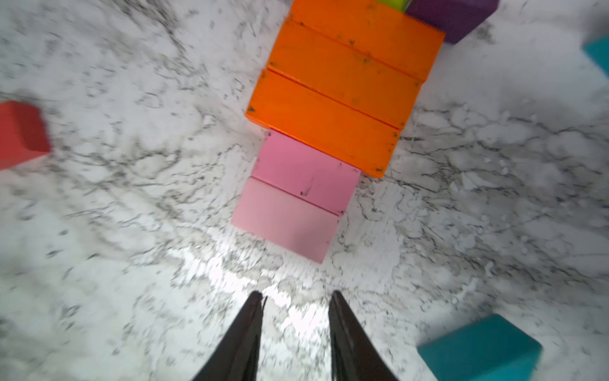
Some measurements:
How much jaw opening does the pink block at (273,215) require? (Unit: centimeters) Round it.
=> About 3 cm.
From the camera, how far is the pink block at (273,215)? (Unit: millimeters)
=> About 128 mm.
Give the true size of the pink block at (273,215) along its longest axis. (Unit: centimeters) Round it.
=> About 6 cm.
